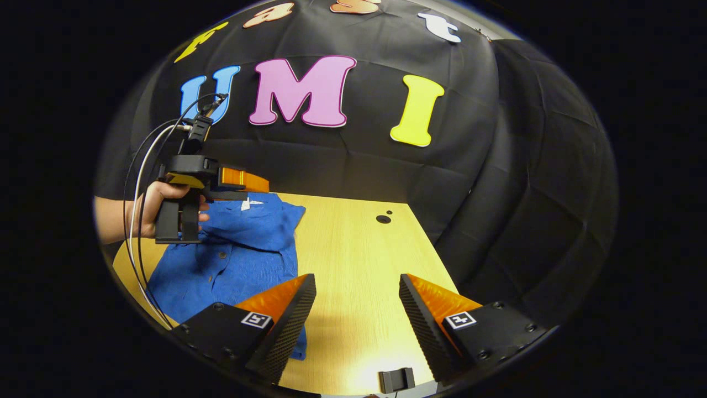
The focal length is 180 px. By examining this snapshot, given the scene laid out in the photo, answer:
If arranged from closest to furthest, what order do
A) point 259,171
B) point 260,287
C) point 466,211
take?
point 260,287
point 259,171
point 466,211

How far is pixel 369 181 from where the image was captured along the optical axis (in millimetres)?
706

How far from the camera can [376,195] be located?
75.7 cm

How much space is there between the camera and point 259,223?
1.596ft

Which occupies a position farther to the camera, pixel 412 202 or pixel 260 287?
pixel 412 202

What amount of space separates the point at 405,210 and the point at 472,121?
0.542 m

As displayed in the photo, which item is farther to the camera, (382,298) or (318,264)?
(318,264)

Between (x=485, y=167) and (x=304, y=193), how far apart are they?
2.752 ft

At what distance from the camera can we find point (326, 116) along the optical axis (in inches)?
20.64

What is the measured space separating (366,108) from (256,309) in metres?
0.627

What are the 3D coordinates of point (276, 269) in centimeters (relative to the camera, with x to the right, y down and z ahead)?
(-18.2, 17.4, 35.4)

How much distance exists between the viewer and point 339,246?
1.584 feet

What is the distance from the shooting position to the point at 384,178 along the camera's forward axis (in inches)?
27.59

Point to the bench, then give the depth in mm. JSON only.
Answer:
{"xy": [353, 260], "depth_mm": 440}

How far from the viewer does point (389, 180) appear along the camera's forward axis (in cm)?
70.8

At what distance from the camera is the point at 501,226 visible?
58.9 centimetres

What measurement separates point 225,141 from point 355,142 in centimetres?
53.7

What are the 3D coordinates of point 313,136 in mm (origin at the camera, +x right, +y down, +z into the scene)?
(-146, -269, 570)
